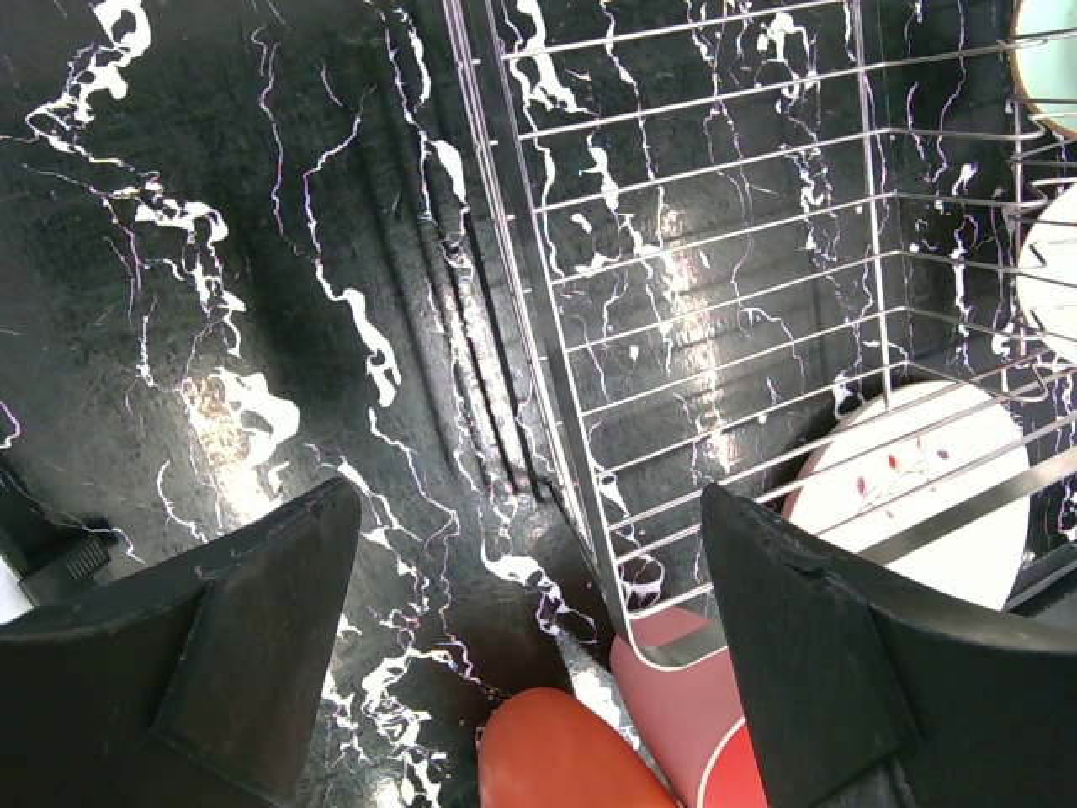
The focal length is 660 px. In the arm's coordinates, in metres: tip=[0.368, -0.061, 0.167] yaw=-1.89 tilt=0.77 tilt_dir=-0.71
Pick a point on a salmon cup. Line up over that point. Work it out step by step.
Salmon cup: at (673, 707)
Where the gripper would land: (413, 398)
Gap right in the image: about 0.100 m
Gap up in the image: about -0.131 m
Image right, in the arm's axes = (cos(yaw), sin(yaw)) = (cos(-1.89), sin(-1.89)) = (-0.314, -0.949)
Image up, in the arm's axes = (-sin(yaw), cos(yaw)) = (0.949, -0.314)
Move = gap right * image right + gap up * image up = 0.100 * (-0.314, -0.949) + (-0.131) * (0.949, -0.314) = (-0.156, -0.054) m
Goal = tip + move = (0.368, -0.061) + (-0.156, -0.054) = (0.212, -0.115) m
Distance to move = sqrt((-0.156)^2 + (-0.054)^2) = 0.165 m
Lined up to begin with (within 0.02 m)? 0.165 >= 0.02, so no
